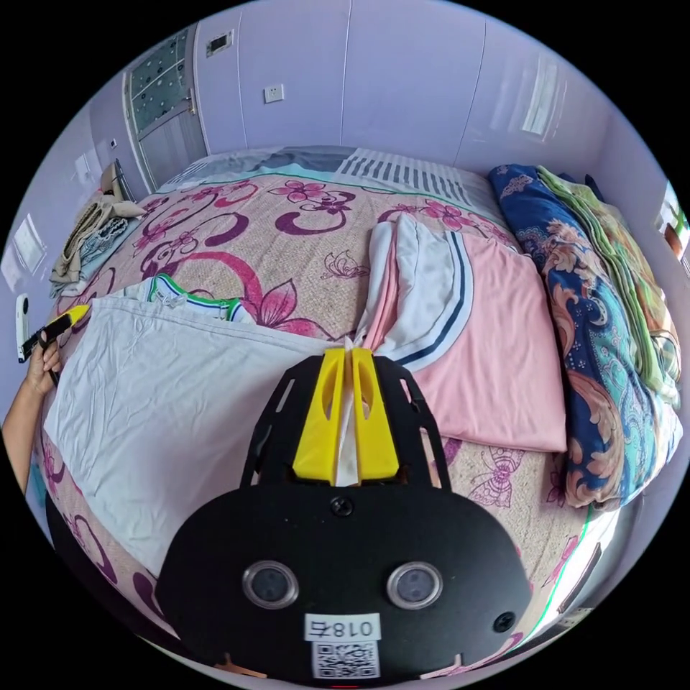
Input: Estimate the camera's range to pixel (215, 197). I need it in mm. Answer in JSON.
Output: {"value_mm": 378}
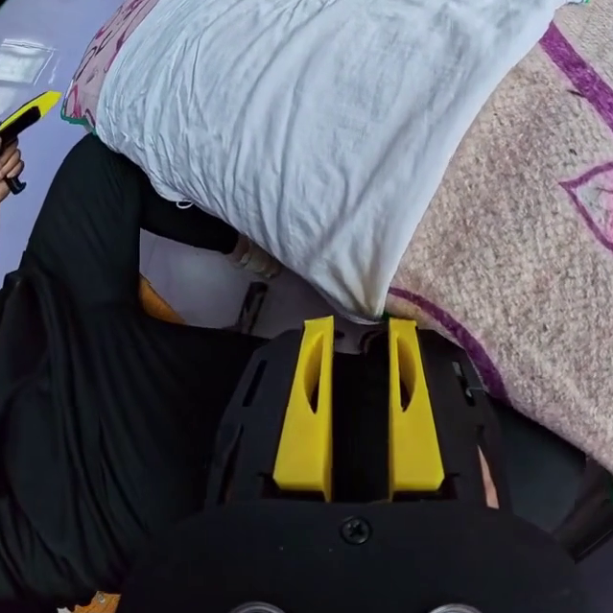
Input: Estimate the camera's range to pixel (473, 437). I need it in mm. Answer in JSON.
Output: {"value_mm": 59}
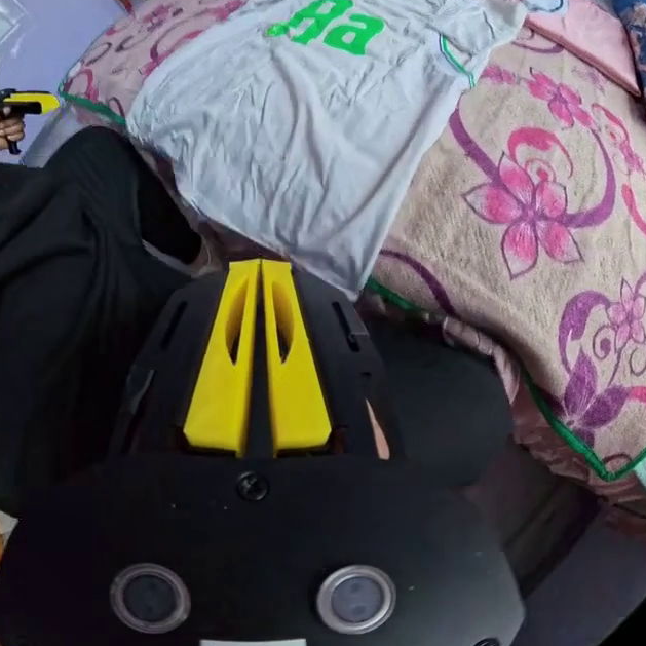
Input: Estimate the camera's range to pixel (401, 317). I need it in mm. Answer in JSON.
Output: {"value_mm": 317}
